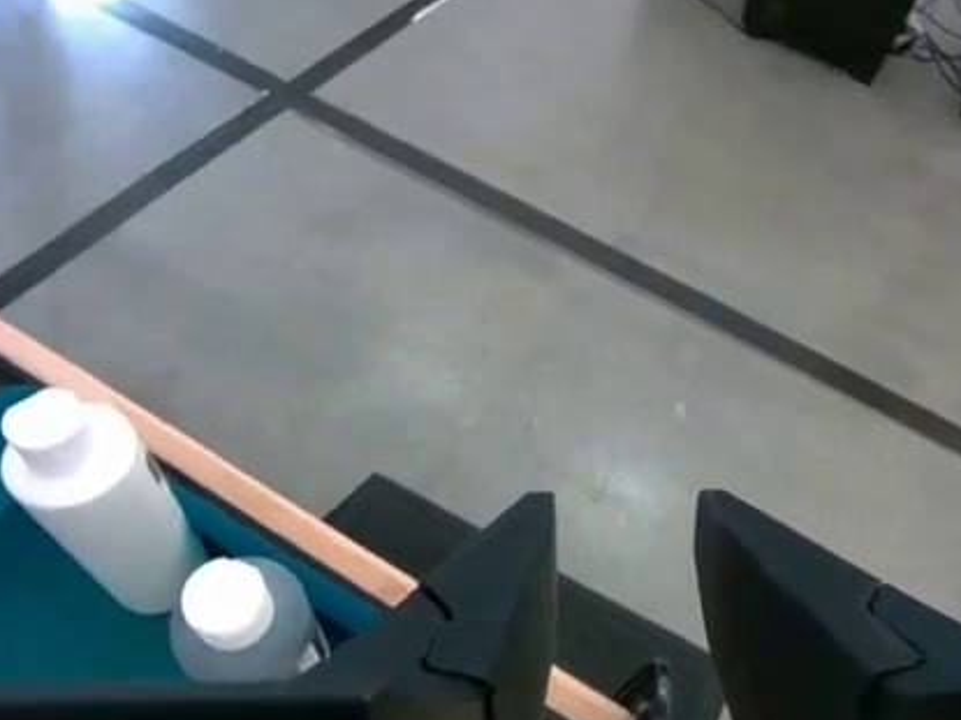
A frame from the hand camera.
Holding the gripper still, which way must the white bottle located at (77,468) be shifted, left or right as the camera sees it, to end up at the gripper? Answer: Right
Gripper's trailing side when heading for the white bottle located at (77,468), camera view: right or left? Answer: Right
